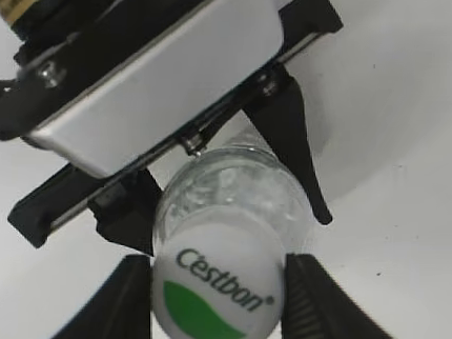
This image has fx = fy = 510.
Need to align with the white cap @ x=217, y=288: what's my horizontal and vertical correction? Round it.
0 cm to the left; 1 cm up.
